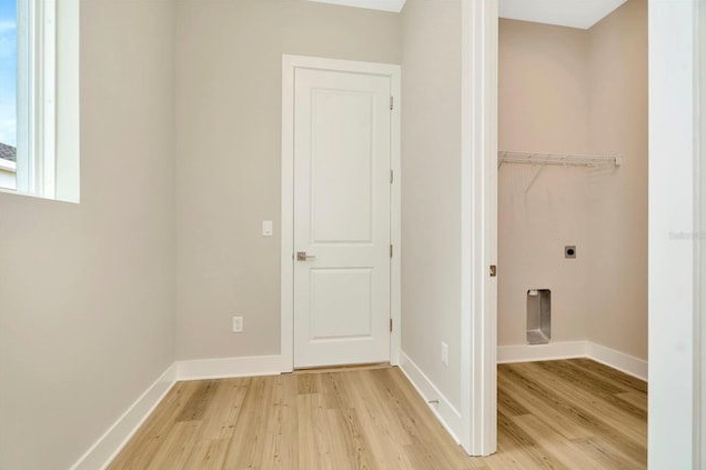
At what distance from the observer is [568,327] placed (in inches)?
109

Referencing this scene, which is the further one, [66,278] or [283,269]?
[283,269]

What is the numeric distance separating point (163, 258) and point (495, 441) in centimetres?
223

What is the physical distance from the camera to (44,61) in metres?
1.26

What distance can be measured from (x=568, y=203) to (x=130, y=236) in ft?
10.8

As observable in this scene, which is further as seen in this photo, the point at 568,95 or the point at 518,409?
the point at 568,95

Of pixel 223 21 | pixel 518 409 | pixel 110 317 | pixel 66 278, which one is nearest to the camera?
pixel 66 278

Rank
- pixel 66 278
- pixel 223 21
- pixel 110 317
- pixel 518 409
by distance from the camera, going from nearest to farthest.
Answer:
1. pixel 66 278
2. pixel 110 317
3. pixel 518 409
4. pixel 223 21

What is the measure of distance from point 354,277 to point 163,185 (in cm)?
153

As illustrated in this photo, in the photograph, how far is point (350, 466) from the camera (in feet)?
4.71

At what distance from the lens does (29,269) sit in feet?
3.45

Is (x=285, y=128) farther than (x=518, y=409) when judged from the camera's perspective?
Yes

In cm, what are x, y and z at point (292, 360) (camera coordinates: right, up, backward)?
(-47, -98, -246)

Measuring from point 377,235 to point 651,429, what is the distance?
194 centimetres

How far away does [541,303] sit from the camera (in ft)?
9.17

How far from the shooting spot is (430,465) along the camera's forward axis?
1.45 metres

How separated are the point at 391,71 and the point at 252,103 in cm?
115

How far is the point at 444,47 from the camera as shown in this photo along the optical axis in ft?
6.01

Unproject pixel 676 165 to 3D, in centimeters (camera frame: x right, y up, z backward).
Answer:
(76, 16, -74)

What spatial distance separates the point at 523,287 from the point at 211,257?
2568 millimetres

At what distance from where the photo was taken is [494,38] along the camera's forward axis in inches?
58.7

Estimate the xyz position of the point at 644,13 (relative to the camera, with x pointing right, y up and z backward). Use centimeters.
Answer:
(217, 165, -235)

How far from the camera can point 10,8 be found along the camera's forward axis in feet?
3.77
